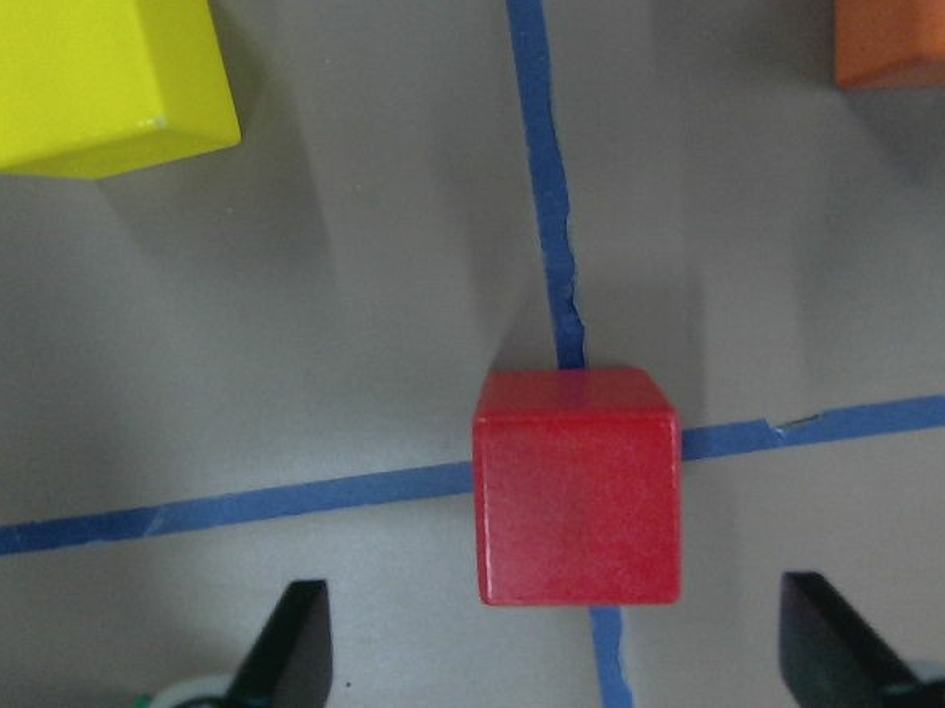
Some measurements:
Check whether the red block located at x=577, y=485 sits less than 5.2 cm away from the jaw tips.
yes
